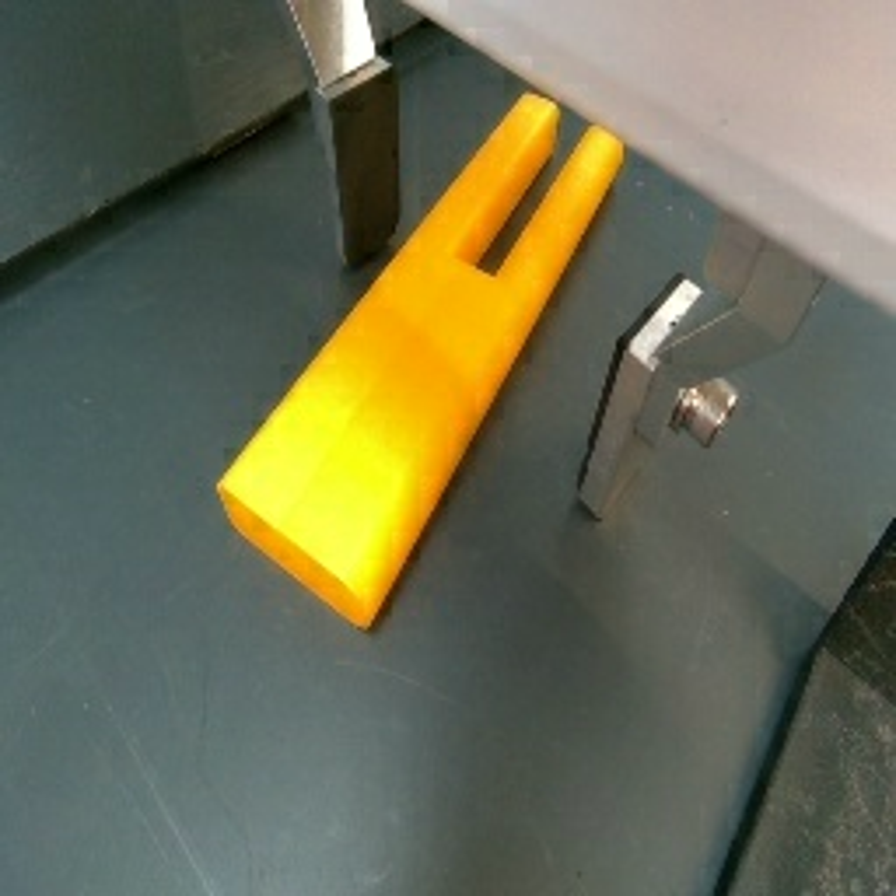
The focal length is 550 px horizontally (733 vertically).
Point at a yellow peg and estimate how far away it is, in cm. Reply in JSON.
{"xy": [341, 484], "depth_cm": 11.4}
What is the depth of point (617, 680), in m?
0.11
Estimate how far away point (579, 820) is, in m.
0.10
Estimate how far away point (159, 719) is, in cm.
10.6
